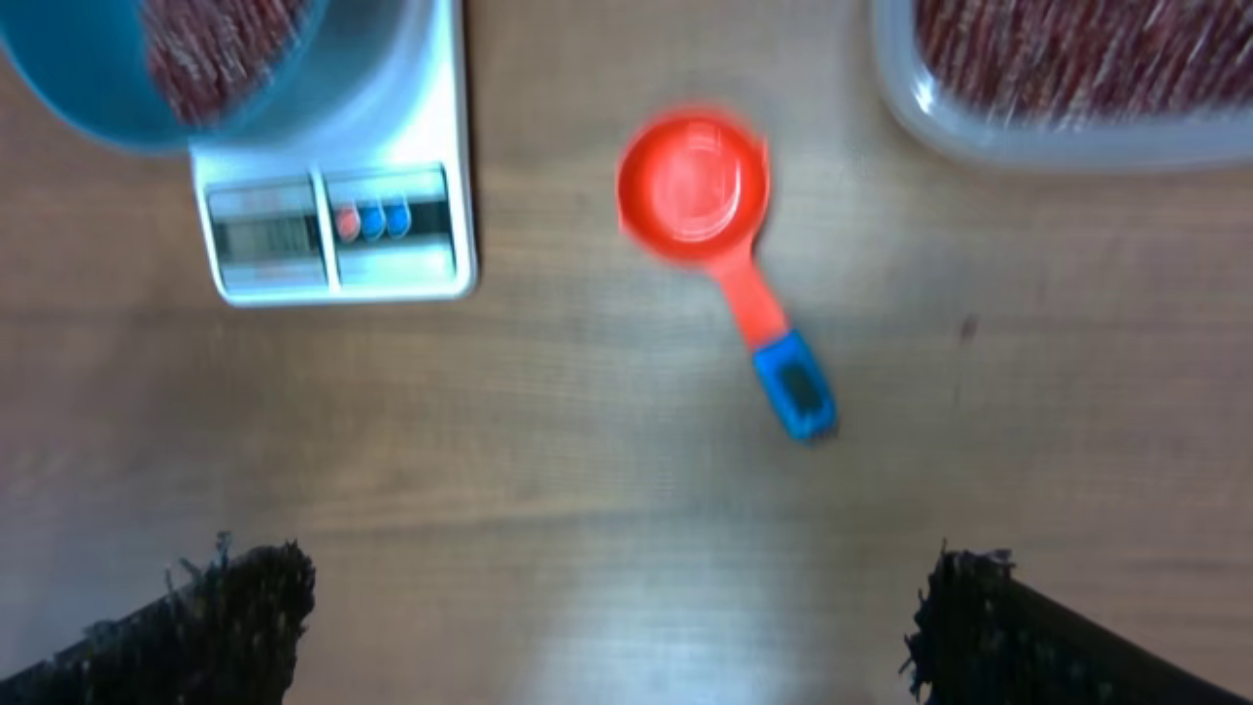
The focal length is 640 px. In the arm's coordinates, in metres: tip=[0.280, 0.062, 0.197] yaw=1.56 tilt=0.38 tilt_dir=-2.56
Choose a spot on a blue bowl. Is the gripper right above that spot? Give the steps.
Blue bowl: at (71, 40)
Where the gripper would land: (722, 375)
Offset right in the picture ~ -0.277 m
Offset up in the picture ~ 0.146 m
Picture right, in the arm's axes = (cos(yaw), sin(yaw)) = (cos(1.56), sin(1.56)) = (0.011, 1.000)
Picture up, in the arm's axes = (-sin(yaw), cos(yaw)) = (-1.000, 0.011)
Move = offset right * picture right + offset up * picture up = -0.277 * (0.011, 1.000) + 0.146 * (-1.000, 0.011) = (-0.149, -0.275) m
New position = tip + move = (0.280, 0.062) + (-0.149, -0.275) = (0.131, -0.213) m
Distance to move = sqrt((-0.149)**2 + (-0.275)**2) = 0.313 m
Lined up (within 0.02 m)? 0.313 >= 0.02, so no
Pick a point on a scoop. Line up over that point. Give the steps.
Scoop: at (694, 169)
Where the gripper would land: (722, 375)
Offset right in the picture ~ -0.013 m
Offset up in the picture ~ 0.092 m
Picture right, in the arm's axes = (cos(yaw), sin(yaw)) = (cos(1.56), sin(1.56)) = (0.011, 1.000)
Picture up, in the arm's axes = (-sin(yaw), cos(yaw)) = (-1.000, 0.011)
Move = offset right * picture right + offset up * picture up = -0.013 * (0.011, 1.000) + 0.092 * (-1.000, 0.011) = (-0.092, -0.012) m
New position = tip + move = (0.280, 0.062) + (-0.092, -0.012) = (0.188, 0.050) m
Distance to move = sqrt((-0.092)**2 + (-0.012)**2) = 0.093 m
Lined up already (within 0.02 m)? 0.093 >= 0.02, so no
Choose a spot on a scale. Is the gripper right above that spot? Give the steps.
Scale: at (333, 192)
Where the gripper would land: (722, 375)
Offset right in the picture ~ -0.193 m
Offset up in the picture ~ 0.086 m
Picture right, in the arm's axes = (cos(yaw), sin(yaw)) = (cos(1.56), sin(1.56)) = (0.011, 1.000)
Picture up, in the arm's axes = (-sin(yaw), cos(yaw)) = (-1.000, 0.011)
Move = offset right * picture right + offset up * picture up = -0.193 * (0.011, 1.000) + 0.086 * (-1.000, 0.011) = (-0.088, -0.192) m
New position = tip + move = (0.280, 0.062) + (-0.088, -0.192) = (0.192, -0.130) m
Distance to move = sqrt((-0.088)**2 + (-0.192)**2) = 0.211 m
Lined up (within 0.02 m)? 0.211 >= 0.02, so no
